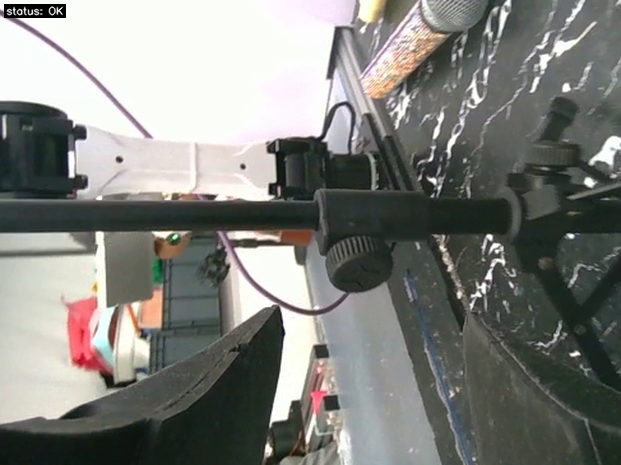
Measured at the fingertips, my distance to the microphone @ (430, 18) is 309 mm.
